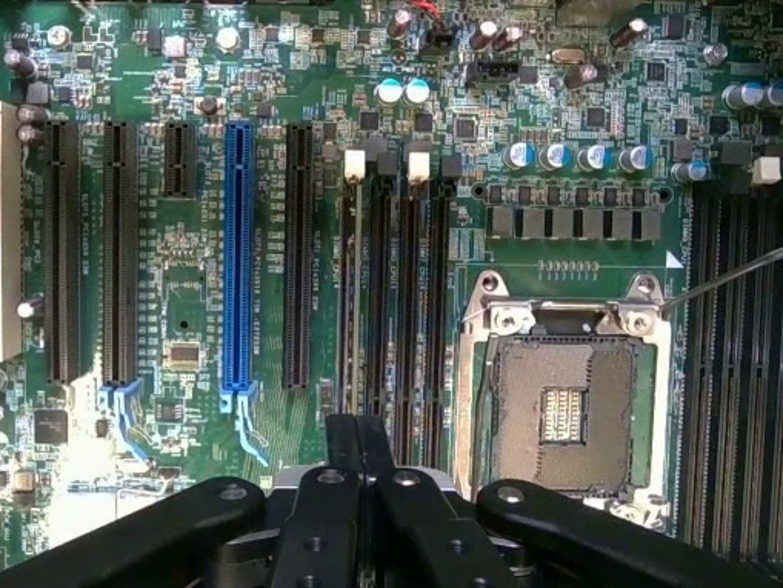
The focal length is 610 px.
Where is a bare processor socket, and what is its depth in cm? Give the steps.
Position in the image: (563, 405)
Opposite edges: (459, 392), (668, 398)
Size in pixels = √((668 − 459)² + (398 − 392)²) = 209 px
True size ≈ 7.6 cm
Depth = focal length × true size / size in pixels = 610 × 7.6 / 209 = 22.2 cm
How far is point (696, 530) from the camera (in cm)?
21.6
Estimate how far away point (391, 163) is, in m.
0.20
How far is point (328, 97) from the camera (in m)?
0.21
